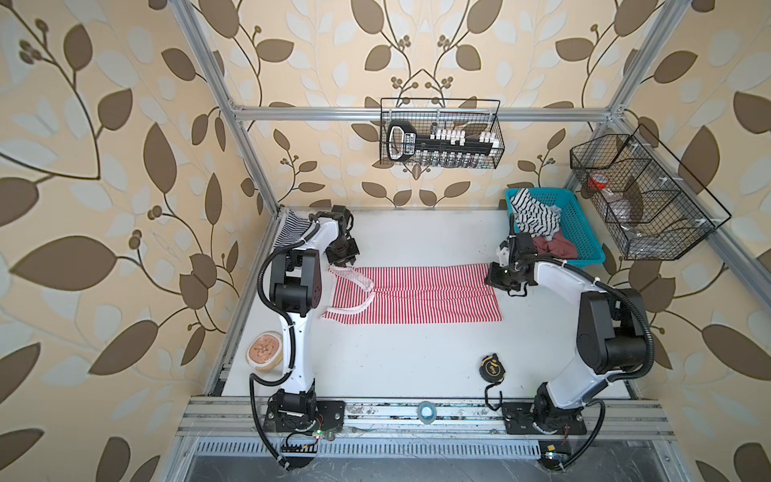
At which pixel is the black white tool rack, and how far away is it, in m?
(439, 147), 0.857 m
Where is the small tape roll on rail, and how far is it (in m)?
(427, 412), 0.765 m
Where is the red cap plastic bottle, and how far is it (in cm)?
(617, 202), 71.5 cm
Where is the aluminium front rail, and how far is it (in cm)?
(198, 417), 76.8 cm
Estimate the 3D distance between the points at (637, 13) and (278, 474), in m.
1.42
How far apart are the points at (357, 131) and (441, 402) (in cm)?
85.8
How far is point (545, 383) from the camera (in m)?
0.67
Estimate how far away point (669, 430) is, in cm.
74.8
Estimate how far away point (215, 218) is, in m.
0.89
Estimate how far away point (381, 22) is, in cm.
76.5
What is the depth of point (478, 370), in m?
0.83
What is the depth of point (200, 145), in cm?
82.5
